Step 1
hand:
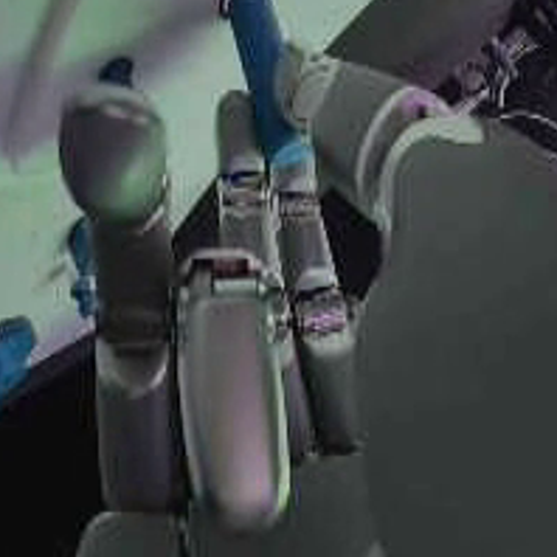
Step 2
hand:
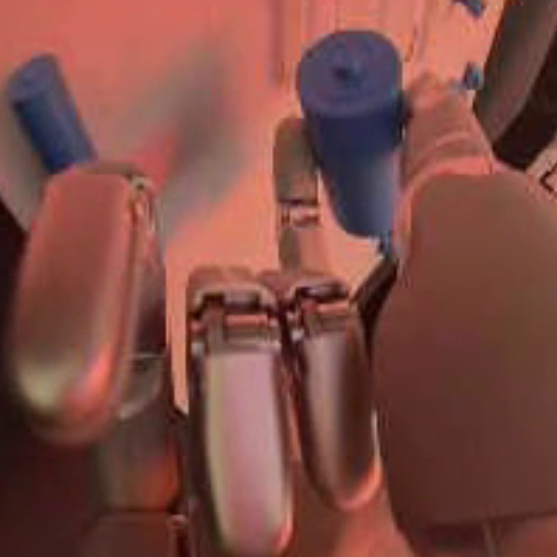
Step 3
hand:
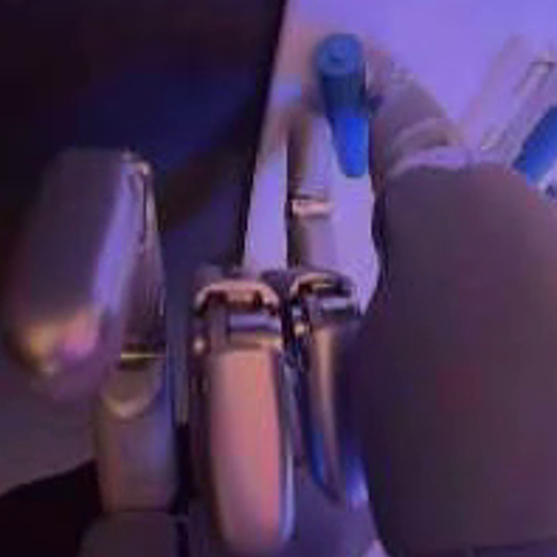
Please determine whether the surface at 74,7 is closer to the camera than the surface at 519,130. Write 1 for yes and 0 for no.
1
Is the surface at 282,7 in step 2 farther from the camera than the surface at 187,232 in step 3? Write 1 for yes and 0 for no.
0
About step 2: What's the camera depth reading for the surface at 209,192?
16.9 cm
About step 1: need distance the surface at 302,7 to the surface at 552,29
50.7 cm
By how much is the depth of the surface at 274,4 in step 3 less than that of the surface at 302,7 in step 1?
6.2 cm
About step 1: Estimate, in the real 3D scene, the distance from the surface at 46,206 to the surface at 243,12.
10.4 cm
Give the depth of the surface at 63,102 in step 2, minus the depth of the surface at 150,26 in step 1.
-2.4 cm
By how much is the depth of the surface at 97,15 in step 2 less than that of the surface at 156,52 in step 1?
2.6 cm
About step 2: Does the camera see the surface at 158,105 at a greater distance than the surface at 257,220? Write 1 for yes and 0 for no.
0
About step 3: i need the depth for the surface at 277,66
10.9 cm
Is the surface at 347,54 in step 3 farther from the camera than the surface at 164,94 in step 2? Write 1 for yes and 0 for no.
0
